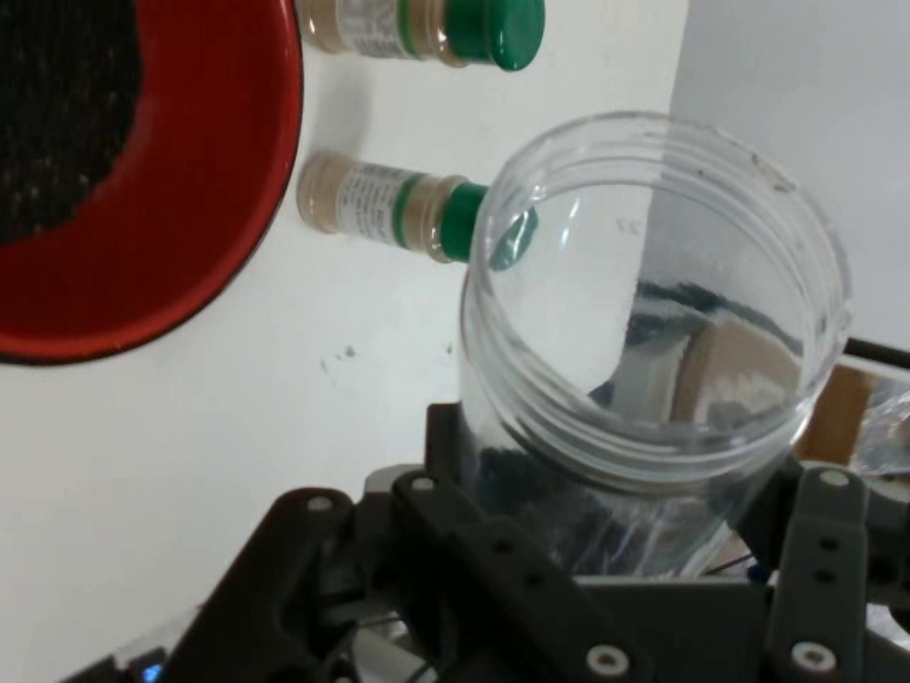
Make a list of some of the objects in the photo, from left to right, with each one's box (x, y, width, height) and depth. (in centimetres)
red bowl: [0, 0, 303, 363]; 29.7 cm
spice bottle with green cap: [297, 152, 240, 117]; 35.2 cm

